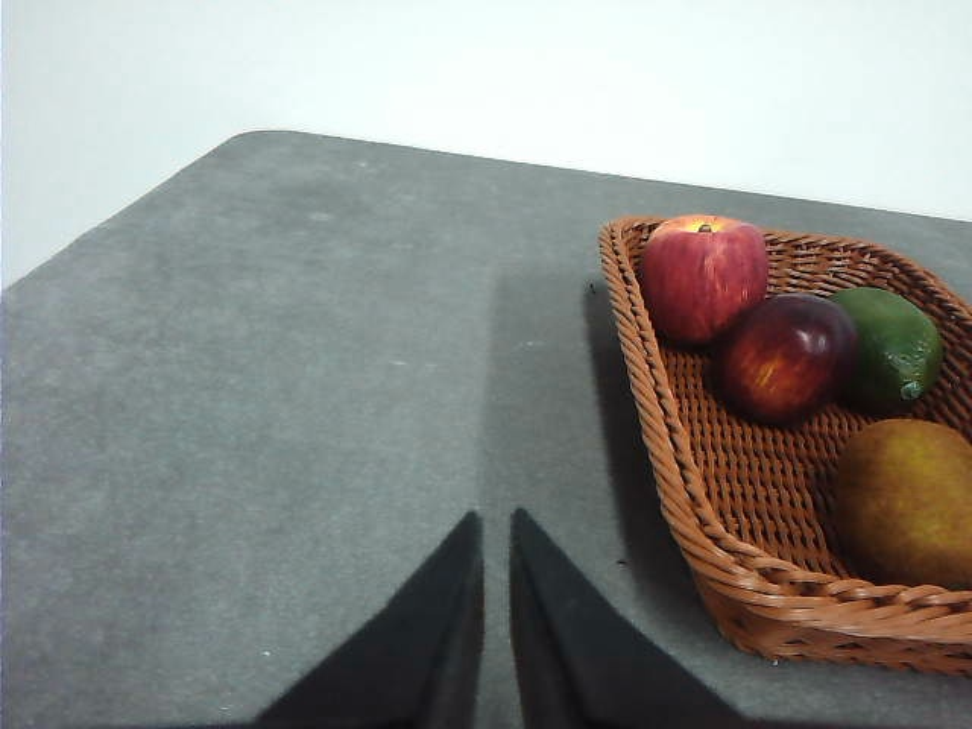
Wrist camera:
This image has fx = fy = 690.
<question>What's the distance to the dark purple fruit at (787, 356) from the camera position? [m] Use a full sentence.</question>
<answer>The camera sees the dark purple fruit at (787, 356) at a depth of 0.317 m.</answer>
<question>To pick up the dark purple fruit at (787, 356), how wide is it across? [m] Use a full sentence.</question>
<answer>The width across the dark purple fruit at (787, 356) works out to 0.067 m.</answer>
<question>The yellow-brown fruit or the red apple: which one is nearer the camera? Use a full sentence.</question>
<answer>Between the yellow-brown fruit and the red apple, the one that comes first in depth is the yellow-brown fruit.</answer>
